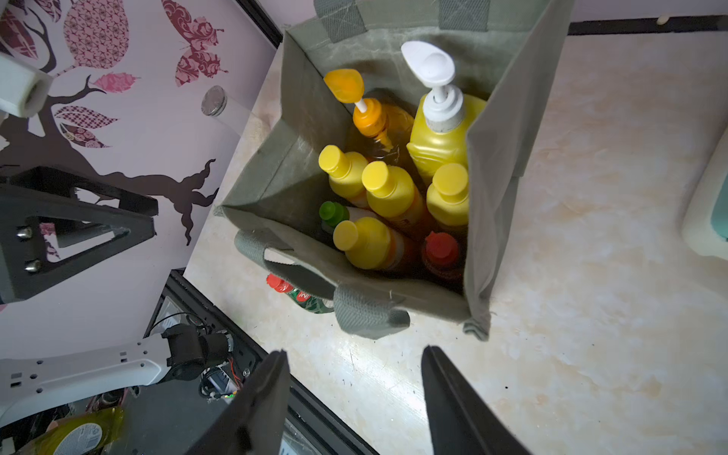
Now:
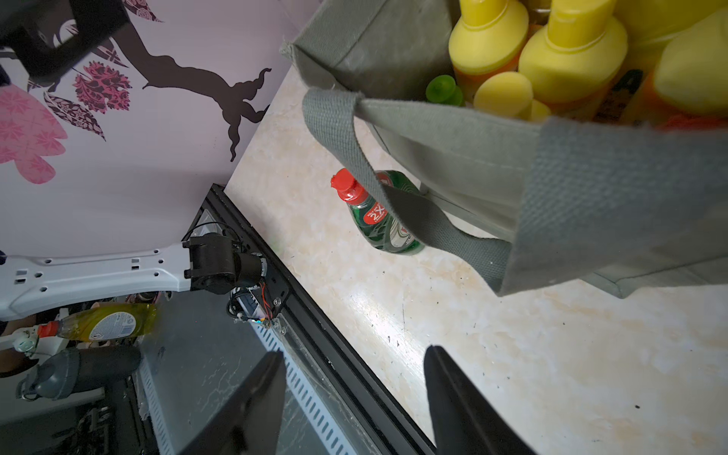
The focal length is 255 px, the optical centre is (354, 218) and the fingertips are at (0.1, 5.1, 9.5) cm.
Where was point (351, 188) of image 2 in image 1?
[281, 284]
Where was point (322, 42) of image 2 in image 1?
[243, 195]
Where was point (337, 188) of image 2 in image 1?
[271, 285]
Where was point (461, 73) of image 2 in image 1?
[339, 196]
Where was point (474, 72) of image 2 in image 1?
[345, 197]
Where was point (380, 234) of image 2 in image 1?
[313, 304]
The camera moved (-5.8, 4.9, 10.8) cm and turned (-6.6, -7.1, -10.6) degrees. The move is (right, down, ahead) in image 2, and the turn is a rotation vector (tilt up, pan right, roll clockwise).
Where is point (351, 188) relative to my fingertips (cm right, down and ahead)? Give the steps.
Same point in image 1: (281, 284)
Lens distortion: small, but non-square pixels can throw off triangulation
Depth ~ 22.2 cm
Right of the camera = (x - centre x) * depth / focal length = (351 - 354) * 22.2 / 255 = -0.3 cm
Down from the camera = (y - centre y) * depth / focal length = (188 - 218) * 22.2 / 255 = -2.6 cm
Offset = (right, down, depth) - fingertips = (-0.3, -2.6, 22.2) - (0.1, 5.1, 9.5) = (-0.4, -7.7, 12.7) cm
Between the fingers? no
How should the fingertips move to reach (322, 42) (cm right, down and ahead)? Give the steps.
Same point in image 1: (243, 195)
Lens distortion: small, but non-square pixels can throw off triangulation
Depth ~ 16.2 cm
Right of the camera ~ -2.1 cm
Down from the camera ~ -10.5 cm
Offset = (right, down, depth) - fingertips = (-2.1, -10.5, 16.2) - (0.1, 5.1, 9.5) = (-2.2, -15.6, 6.7) cm
Between the fingers? no
